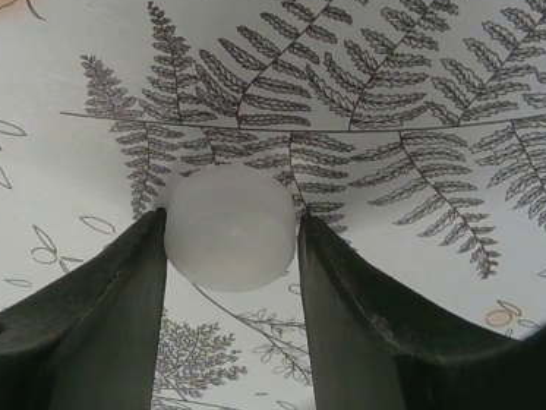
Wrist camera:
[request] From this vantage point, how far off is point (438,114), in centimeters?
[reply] 13.0 cm
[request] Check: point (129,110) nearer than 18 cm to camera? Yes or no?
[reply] yes
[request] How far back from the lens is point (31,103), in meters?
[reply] 0.126 m
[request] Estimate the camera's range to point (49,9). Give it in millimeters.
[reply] 112 mm
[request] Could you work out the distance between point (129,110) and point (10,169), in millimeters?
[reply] 36 mm
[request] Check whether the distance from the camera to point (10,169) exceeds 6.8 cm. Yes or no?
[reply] yes
